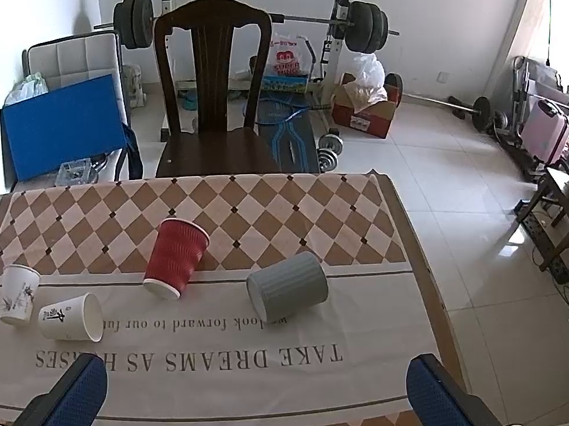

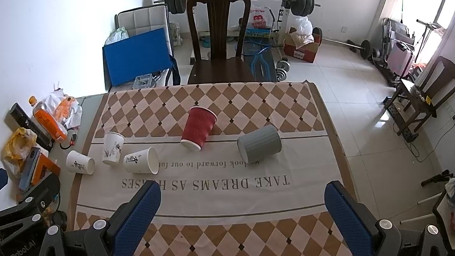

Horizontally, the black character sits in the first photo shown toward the left.
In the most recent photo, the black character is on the left.
